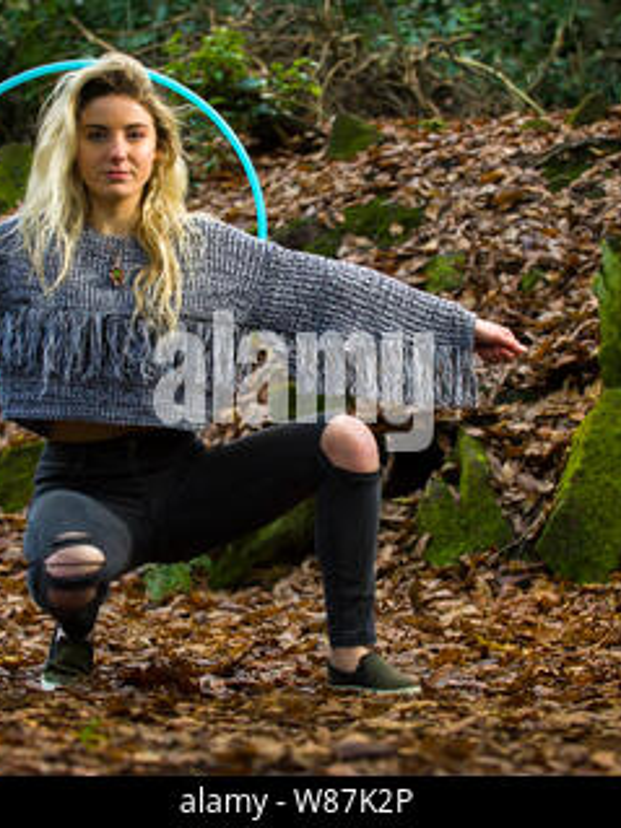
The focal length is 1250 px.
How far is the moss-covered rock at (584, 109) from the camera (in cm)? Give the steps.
Opposite edges: (604, 93), (573, 126)
True size ≈ 30.2 cm
Apparent size = sqrt((604 - 573)^2 + (126 - 93)^2) = 45 px
Distance from the camera = focal length * true size / apparent size = 1250 * 30.2 / 45 = 838.9 cm
